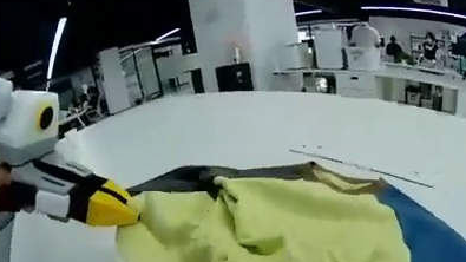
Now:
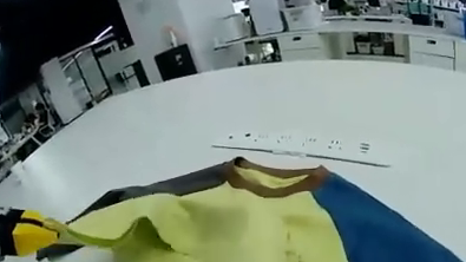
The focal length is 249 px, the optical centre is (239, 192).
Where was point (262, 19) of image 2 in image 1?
[324, 53]
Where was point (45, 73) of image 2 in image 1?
[102, 60]
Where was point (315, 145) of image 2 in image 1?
[376, 164]
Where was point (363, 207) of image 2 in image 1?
[415, 211]
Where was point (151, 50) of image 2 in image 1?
[213, 61]
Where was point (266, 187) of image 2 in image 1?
[337, 186]
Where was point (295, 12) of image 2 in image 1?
[356, 52]
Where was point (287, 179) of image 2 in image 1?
[354, 184]
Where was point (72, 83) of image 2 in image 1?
[126, 76]
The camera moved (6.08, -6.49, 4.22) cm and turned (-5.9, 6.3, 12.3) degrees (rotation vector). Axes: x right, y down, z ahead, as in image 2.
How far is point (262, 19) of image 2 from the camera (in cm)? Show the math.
Match in image 1: (324, 53)
Lens distortion: too large to triangulate
Estimated depth: about 186.3 cm
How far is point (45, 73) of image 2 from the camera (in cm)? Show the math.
Match in image 1: (102, 60)
Lens distortion: too large to triangulate
Estimated depth: about 406.5 cm
